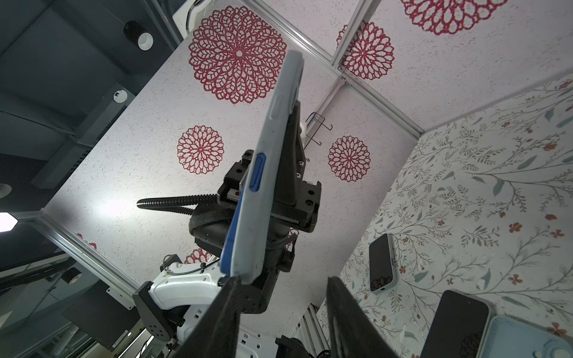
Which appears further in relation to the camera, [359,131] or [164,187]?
[359,131]

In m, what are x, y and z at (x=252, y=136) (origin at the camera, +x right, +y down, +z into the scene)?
(-0.120, -0.133, 0.754)

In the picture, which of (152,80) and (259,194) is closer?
(259,194)

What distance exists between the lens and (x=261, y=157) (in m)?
0.113

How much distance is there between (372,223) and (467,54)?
49.8 centimetres

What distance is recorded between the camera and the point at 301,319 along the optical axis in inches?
27.52

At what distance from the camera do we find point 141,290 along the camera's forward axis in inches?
15.11

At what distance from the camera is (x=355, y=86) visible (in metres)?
0.794

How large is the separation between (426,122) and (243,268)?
873 mm

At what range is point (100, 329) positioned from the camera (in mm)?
679

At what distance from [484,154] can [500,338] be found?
1.145ft

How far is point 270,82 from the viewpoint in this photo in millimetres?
783

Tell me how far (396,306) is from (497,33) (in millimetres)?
594

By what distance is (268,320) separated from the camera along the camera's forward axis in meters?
0.703

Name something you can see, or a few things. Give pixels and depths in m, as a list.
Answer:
- pale blue-grey phone case (272,148): 0.117 m

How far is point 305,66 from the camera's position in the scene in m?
0.798

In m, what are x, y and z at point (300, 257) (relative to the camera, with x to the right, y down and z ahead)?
(0.058, 0.285, 0.733)

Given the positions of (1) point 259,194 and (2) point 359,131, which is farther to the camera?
(2) point 359,131
